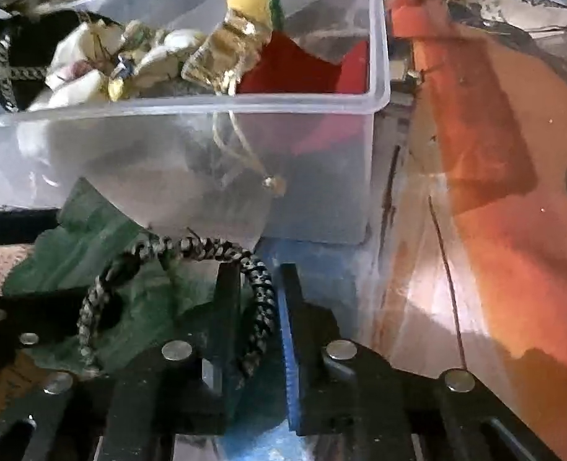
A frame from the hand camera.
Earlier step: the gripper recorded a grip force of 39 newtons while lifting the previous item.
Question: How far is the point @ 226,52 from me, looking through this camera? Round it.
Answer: 15 centimetres

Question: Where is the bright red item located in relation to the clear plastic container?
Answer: Inside the container

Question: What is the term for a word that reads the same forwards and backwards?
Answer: A palindrome

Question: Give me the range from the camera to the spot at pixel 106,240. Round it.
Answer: 14 centimetres

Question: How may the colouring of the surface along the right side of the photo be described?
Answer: It is largely orange-red, with a paler brownish area beside it.

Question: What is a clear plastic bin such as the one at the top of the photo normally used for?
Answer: It is normally used for storing and organising small items.

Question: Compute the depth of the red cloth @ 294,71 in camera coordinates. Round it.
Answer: 16 centimetres

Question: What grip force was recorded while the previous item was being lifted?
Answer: 39 newtons

